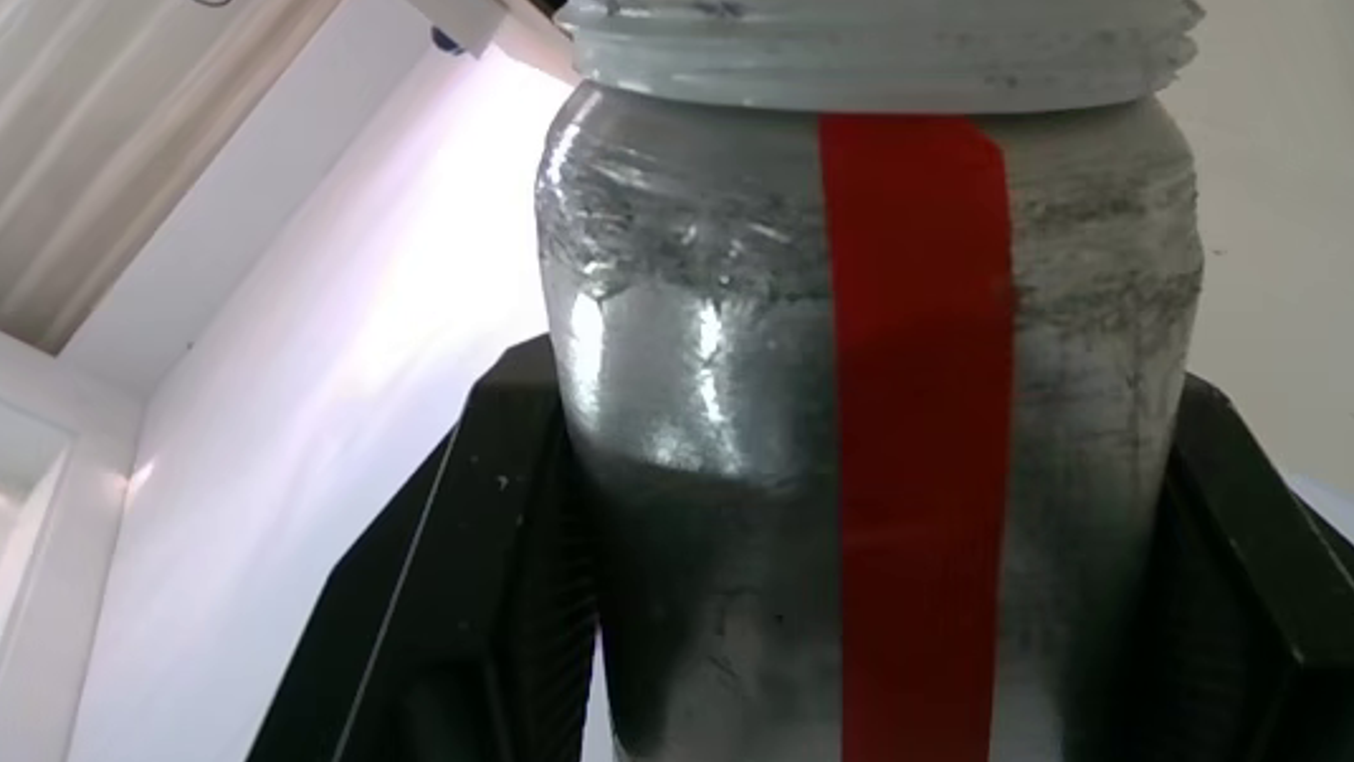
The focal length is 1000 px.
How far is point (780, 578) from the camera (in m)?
0.063
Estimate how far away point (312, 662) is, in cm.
6.0
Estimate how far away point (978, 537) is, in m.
0.061
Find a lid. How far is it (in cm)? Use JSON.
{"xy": [780, 18], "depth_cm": 5.9}
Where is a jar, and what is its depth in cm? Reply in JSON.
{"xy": [871, 246], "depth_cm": 5.7}
